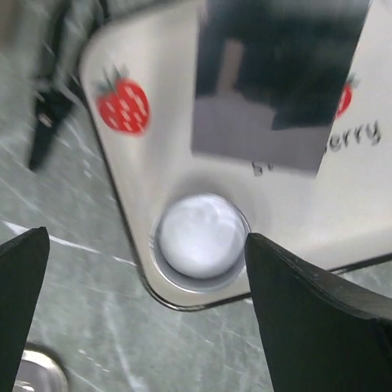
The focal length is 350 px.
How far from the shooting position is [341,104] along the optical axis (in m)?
0.310

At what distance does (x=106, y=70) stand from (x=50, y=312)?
0.238 metres

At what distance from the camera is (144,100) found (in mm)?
317

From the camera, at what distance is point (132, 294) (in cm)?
33.0

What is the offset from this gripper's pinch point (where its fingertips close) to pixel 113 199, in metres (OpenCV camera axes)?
(-0.056, -0.015, 0.179)

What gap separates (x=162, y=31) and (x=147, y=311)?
25.7 cm

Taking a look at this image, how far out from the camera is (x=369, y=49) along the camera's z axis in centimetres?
30.6

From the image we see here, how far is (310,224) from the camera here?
31.6cm

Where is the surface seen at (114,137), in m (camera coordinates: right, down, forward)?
(-0.075, -0.053, 0.318)

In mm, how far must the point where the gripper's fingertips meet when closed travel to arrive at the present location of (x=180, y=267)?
179

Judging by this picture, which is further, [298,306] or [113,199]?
[113,199]

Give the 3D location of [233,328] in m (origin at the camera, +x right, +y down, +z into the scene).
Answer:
(0.033, 0.121, 0.327)

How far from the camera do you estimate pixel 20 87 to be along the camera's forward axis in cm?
32.5

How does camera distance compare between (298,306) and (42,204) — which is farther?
(42,204)

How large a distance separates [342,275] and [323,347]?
260 mm

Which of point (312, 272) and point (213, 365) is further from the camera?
point (213, 365)

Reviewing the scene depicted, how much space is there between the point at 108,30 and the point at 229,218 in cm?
20.1

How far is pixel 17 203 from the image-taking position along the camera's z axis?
13.03 inches

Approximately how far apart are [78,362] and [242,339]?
16.2cm

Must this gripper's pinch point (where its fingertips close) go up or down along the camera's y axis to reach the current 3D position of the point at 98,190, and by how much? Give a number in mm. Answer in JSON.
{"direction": "up", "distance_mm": 23}

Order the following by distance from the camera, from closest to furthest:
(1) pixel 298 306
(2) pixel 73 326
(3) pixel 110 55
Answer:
(1) pixel 298 306 → (3) pixel 110 55 → (2) pixel 73 326

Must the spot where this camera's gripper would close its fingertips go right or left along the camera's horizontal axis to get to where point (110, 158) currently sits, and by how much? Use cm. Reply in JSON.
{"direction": "left", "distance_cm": 5.8}

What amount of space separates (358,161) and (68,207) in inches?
10.37

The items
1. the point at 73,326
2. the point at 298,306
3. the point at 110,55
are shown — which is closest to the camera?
the point at 298,306

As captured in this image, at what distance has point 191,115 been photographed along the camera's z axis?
316 mm

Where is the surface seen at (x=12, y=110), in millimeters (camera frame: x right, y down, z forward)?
(-179, -83, 326)

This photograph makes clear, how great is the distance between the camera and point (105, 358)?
1.097ft
